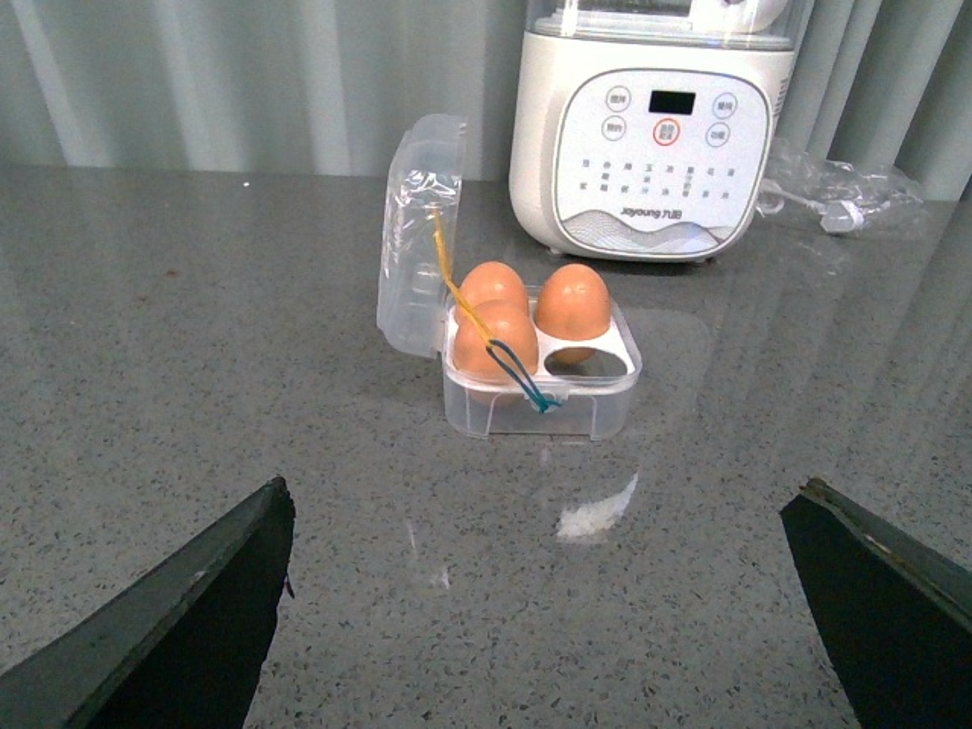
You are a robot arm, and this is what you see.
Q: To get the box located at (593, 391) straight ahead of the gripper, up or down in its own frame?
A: Down
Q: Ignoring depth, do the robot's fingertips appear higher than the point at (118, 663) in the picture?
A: Yes
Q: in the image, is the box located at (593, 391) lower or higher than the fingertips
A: Higher
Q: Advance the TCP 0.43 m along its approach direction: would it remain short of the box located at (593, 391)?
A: No
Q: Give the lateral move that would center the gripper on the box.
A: 0.043 m right
